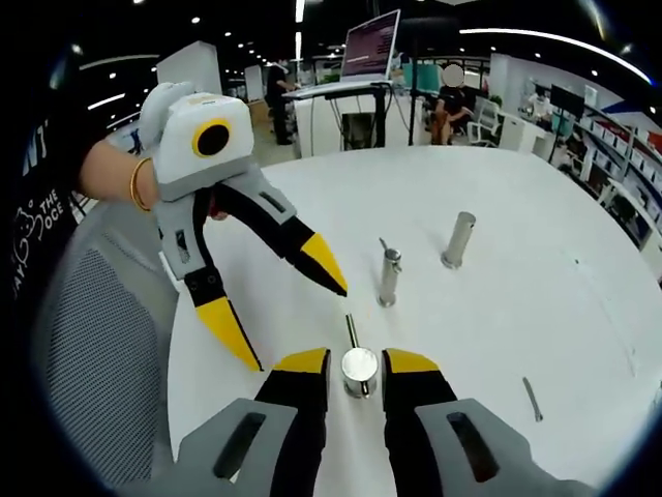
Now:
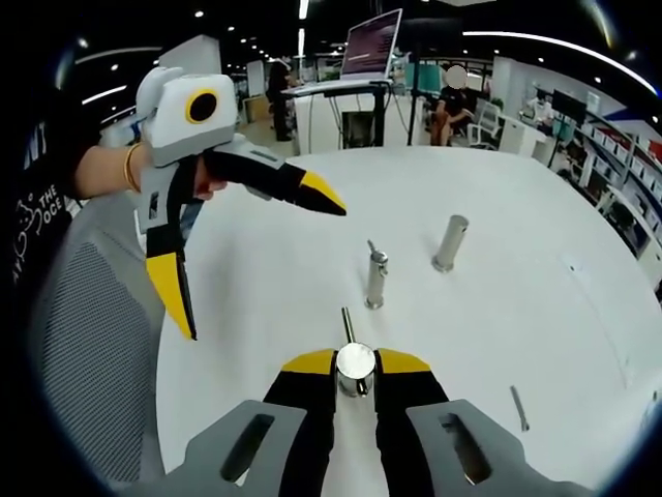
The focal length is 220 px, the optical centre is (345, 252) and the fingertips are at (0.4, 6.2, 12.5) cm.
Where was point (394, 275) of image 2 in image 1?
[406, 272]
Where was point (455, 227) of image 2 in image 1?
[463, 223]
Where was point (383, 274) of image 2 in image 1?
[397, 271]
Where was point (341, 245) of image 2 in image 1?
[352, 245]
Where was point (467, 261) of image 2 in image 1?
[474, 257]
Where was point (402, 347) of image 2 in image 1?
[411, 346]
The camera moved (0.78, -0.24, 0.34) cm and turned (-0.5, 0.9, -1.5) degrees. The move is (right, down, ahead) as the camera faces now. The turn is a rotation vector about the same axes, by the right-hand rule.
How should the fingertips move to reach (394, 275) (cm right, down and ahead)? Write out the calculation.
In image 1: (406, 272)
Lens distortion: small
Corrected for the turn = (406, 272) rotated by (0.5, -0.9, 1.5) degrees = (402, 272)
Disparity in x = 402 - 394 = 8 px, too small to triangulate
Estimated depth: about 22.4 cm
Right of the camera: about 5.1 cm
Down from the camera: about 2.5 cm
Offset = (right, down, depth) - fingertips = (5.1, 2.5, 22.4) - (0.4, 6.2, 12.5) = (4.7, -3.7, 9.9) cm
Would the fingertips close on that exact spot? no
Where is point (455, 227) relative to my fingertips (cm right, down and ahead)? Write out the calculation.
In image 1: (463, 223)
Lens distortion: too large to triangulate
Estimated depth: about 18.9 cm
Right of the camera: about 10.5 cm
Down from the camera: about -2.4 cm
Offset = (right, down, depth) - fingertips = (10.5, -2.4, 18.9) - (0.4, 6.2, 12.5) = (10.1, -8.6, 6.4) cm
Would the fingertips close on that exact spot? no
